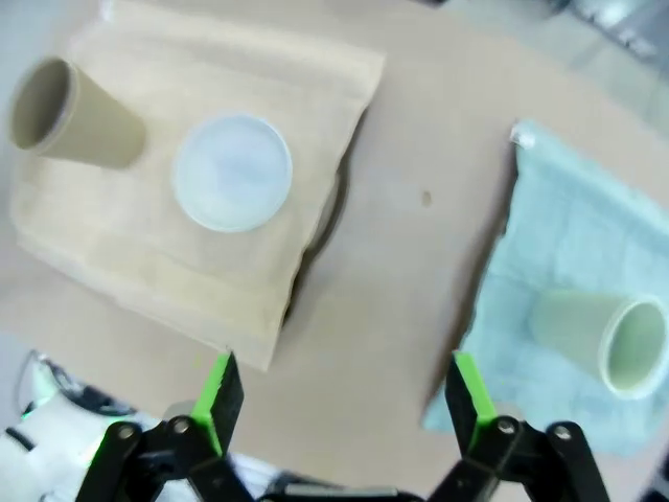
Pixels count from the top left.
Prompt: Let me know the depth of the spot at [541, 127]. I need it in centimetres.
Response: 39.4 cm

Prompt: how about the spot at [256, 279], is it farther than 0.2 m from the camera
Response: yes

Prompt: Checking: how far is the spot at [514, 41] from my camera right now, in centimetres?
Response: 38.8 cm

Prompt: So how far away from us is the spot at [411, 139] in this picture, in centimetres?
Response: 39.4 cm

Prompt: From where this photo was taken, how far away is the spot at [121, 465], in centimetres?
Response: 7.5 cm

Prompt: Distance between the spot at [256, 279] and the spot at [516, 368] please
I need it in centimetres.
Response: 31.2 cm

